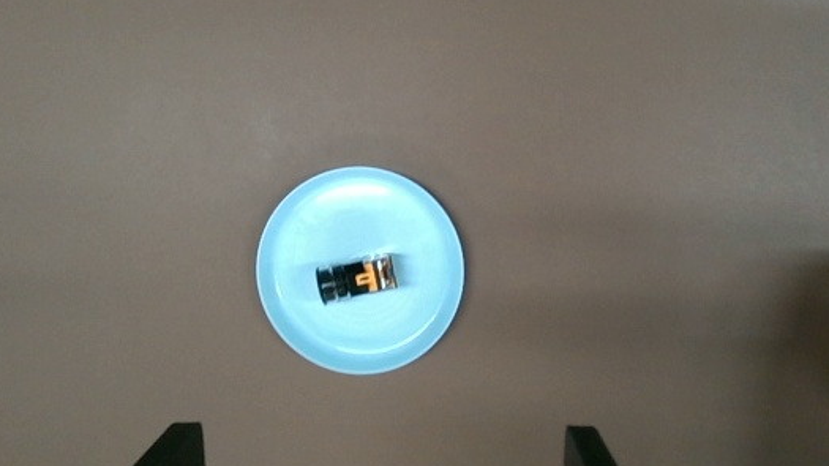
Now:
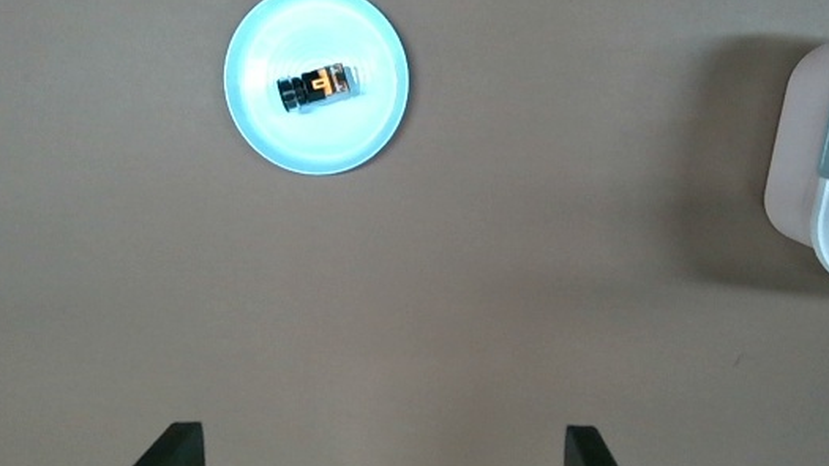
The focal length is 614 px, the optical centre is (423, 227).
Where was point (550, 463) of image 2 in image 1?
out of view
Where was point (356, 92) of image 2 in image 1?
[403, 284]
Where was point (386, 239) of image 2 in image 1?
[423, 445]
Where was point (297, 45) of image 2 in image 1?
[341, 227]
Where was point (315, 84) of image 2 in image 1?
[358, 279]
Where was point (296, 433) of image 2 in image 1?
out of view
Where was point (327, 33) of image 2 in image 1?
[376, 218]
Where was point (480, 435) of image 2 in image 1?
out of view
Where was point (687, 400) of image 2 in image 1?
out of view
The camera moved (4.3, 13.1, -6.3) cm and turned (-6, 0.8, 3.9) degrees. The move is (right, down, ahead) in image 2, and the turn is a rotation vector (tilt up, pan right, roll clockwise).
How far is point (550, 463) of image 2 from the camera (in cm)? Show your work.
In image 1: out of view, so can't triangulate
Estimated depth ≈ 69.1 cm
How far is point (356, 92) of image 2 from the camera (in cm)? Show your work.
In image 1: (403, 284)
Lens distortion: small
Without the rotation = (403, 284) rotated by (6, -0.8, -3.9) degrees = (396, 221)
Disparity in y = 221 − 92 = 129 px
Pixels from centre = 221 − 227 = -6 px
Depth = (focal length × move down − pixels from centre × move ahead) ÷ disparity = (614 × 13.1 − (-6) × (-6.3)) ÷ 129 = (8043.4 − 37.8) ÷ 129 = 8005.6 ÷ 129 = 62.1 cm
